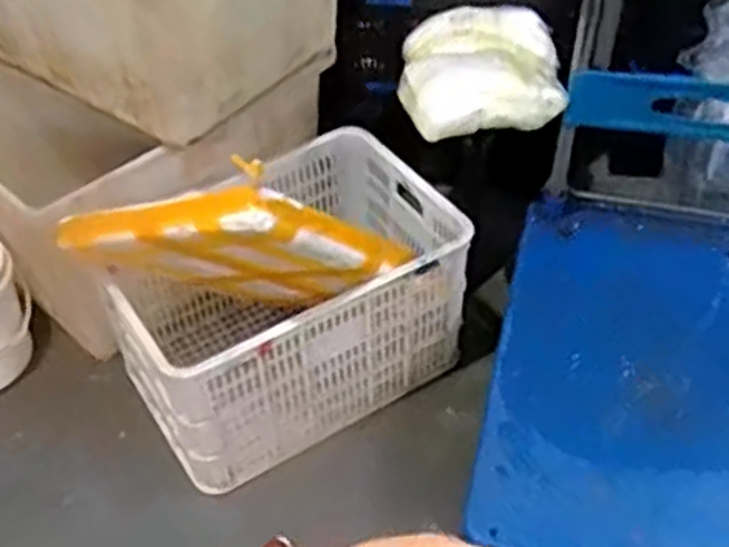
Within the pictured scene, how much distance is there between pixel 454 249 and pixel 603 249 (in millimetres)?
381

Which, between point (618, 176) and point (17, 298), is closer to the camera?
point (17, 298)

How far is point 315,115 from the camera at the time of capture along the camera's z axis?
1789 mm

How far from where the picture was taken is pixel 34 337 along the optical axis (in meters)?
1.751

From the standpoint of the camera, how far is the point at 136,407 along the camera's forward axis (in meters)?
1.679

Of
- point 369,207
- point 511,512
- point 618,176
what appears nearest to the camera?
point 511,512

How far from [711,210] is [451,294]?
63.9 cm

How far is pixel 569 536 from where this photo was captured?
1295 mm

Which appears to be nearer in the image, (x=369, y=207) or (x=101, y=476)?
(x=101, y=476)

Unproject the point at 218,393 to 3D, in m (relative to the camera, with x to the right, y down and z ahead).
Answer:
(-0.238, 0.195, 1.428)

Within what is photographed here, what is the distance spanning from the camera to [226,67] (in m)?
1.531

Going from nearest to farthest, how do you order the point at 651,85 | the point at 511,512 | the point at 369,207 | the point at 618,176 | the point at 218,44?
1. the point at 511,512
2. the point at 218,44
3. the point at 651,85
4. the point at 369,207
5. the point at 618,176

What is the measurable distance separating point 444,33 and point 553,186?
15.03 inches

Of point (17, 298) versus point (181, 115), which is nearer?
point (181, 115)

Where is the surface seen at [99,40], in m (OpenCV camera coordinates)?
(-0.483, -0.423, 1.590)

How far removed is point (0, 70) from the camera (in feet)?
5.649

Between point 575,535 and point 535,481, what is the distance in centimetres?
10.5

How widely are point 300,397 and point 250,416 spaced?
0.102m

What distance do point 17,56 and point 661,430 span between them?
138.0 cm

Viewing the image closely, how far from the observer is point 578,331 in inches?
63.20

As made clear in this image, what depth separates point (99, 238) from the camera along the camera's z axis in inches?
53.51

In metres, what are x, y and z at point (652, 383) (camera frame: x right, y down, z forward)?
(0.499, 0.191, 1.532)

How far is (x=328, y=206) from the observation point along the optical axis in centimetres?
183.7
